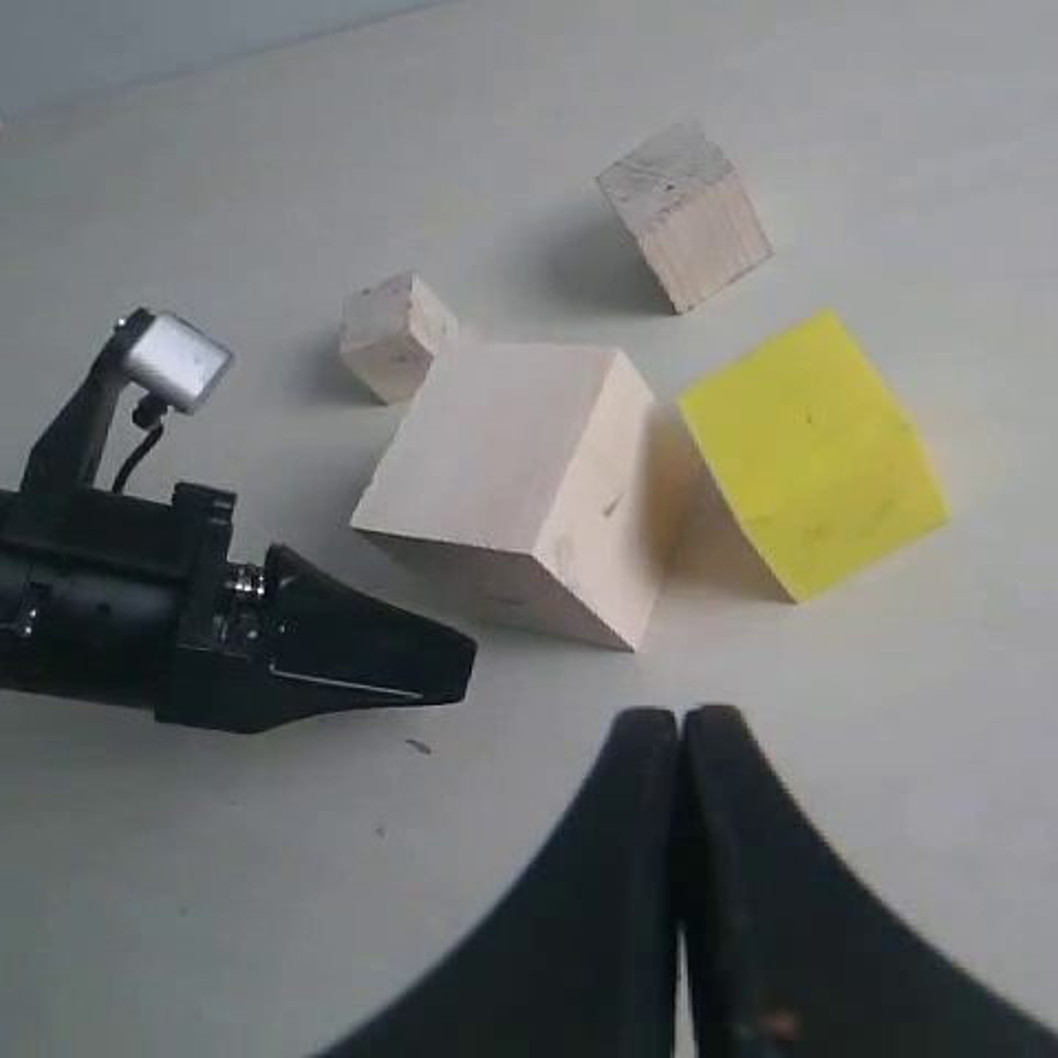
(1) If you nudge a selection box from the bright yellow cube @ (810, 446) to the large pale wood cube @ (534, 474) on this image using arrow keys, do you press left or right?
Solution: Left.
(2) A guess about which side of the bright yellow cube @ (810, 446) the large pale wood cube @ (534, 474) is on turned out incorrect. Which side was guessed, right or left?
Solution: Right.
